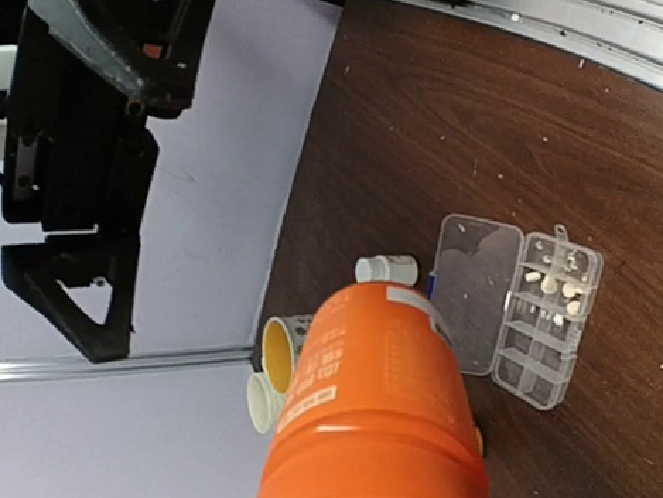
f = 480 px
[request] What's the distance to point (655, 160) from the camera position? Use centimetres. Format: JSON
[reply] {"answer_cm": 26.4}
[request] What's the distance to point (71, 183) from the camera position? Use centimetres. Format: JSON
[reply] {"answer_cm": 18.6}
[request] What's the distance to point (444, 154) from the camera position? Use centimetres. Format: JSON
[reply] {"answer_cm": 45.2}
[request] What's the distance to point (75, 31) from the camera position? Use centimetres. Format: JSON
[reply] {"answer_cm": 11.5}
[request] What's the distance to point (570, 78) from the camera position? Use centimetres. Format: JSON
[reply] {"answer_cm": 32.3}
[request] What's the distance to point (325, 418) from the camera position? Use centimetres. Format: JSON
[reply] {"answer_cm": 9.2}
